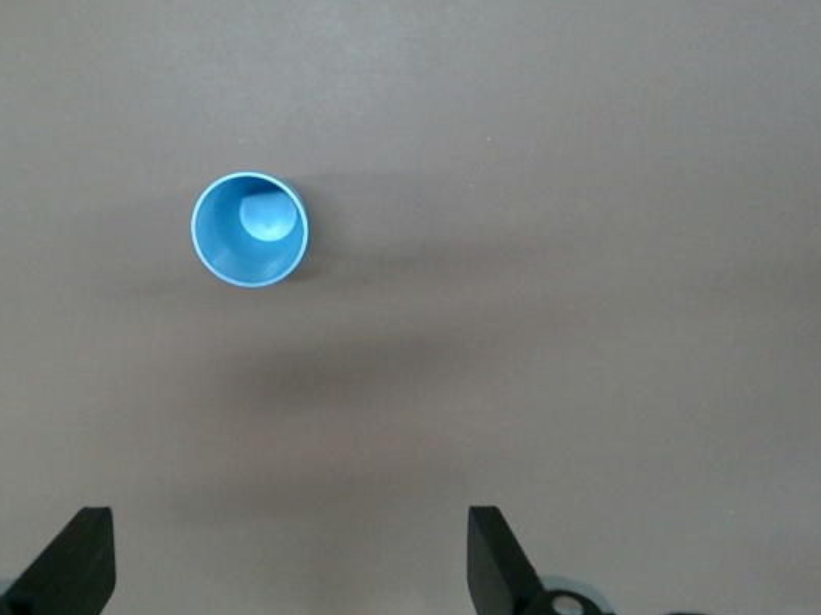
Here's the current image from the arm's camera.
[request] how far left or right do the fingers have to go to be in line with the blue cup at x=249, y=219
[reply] left by 5.9 cm
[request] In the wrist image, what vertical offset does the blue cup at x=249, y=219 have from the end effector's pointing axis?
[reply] up by 9.3 cm
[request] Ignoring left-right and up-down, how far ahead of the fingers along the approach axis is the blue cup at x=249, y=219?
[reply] 35.3 cm
